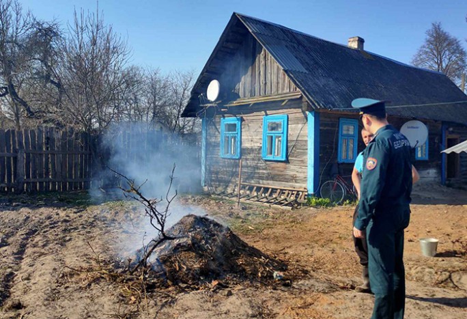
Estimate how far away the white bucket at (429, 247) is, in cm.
547.7
